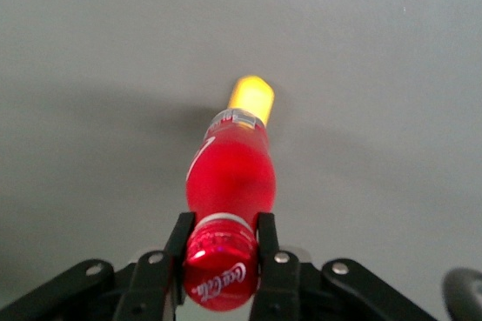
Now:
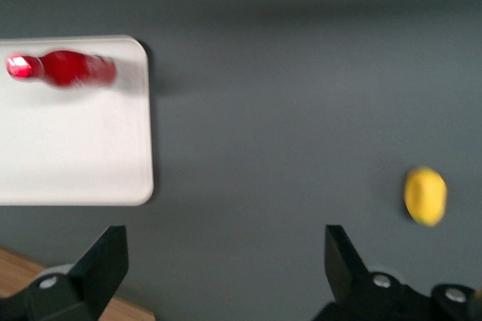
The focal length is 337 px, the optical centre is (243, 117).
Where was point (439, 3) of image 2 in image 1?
out of view
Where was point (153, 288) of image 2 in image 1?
out of view
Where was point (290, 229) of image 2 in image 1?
[83, 126]
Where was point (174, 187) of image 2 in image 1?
out of view
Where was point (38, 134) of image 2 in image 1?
out of view
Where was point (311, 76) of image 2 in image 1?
out of view
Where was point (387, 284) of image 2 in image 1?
on the gripper
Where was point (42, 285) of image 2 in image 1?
on the gripper
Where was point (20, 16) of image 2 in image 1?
out of view
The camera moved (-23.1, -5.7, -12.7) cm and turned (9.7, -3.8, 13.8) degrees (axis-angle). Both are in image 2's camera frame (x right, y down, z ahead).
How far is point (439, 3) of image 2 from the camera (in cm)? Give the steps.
Match in image 1: out of view, so can't triangulate
Depth ≈ 50.8 cm
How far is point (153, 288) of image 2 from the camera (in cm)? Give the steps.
Match in image 1: out of view, so can't triangulate
Depth ≈ 56.0 cm
